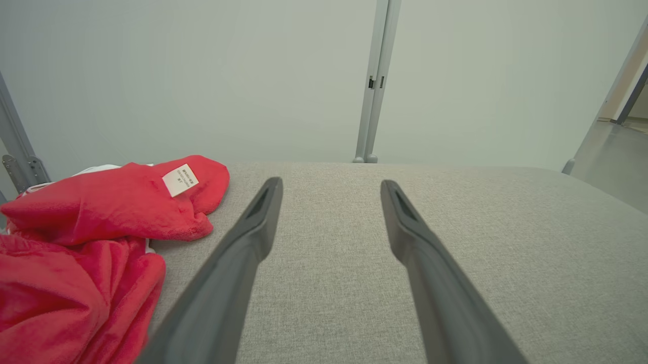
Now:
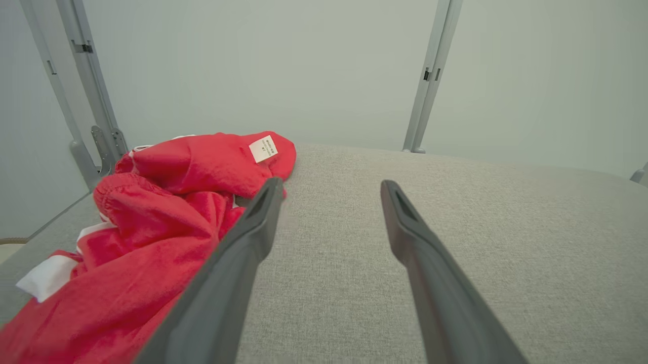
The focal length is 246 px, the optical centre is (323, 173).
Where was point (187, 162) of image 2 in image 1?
[76, 208]
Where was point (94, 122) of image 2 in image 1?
[5, 151]
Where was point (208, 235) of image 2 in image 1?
[86, 308]
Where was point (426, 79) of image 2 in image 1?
[371, 87]
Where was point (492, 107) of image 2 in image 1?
[435, 112]
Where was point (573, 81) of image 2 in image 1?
[505, 83]
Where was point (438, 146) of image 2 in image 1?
[388, 152]
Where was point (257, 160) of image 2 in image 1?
[173, 193]
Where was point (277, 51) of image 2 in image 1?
[214, 63]
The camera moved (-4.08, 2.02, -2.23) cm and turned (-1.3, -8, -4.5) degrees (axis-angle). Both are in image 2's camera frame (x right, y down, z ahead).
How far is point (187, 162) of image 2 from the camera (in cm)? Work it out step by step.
Match in image 1: (76, 208)
Lens distortion: too large to triangulate
Depth by eye ~ 24.2 cm
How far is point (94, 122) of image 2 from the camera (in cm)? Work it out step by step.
Match in image 1: (5, 151)
Lens distortion: too large to triangulate
Depth by eye ~ 72.0 cm
